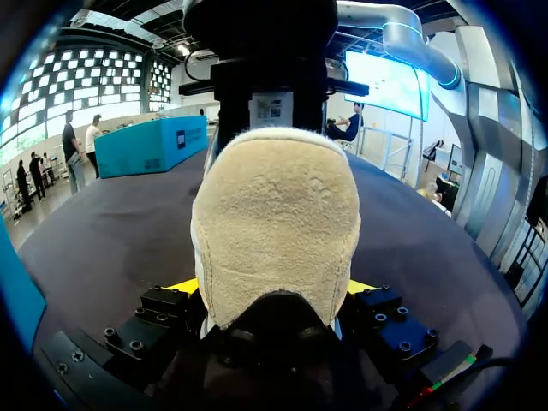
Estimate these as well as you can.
**How far does point (407,235) lie from the point of view of this shot, in cm? Roughly is fine. Format: JSON**
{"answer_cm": 20}

**camera to point (323,199) distance pls
Measure in cm. Roughly is fine. Format: JSON**
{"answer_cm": 6}

**Estimate how far from the lens point (414,170) is. Measure in cm. Roughly is fine. Format: JSON**
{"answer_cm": 246}

**dist point (297,228) to point (407,235), in cm? Roughly is fine. Format: JSON**
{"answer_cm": 23}

**Less than 10 cm between the lens and point (335,227)? Format: JSON**
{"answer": true}

**distance from camera to point (410,159), in cm? Roughly is fine. Format: JSON**
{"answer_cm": 253}

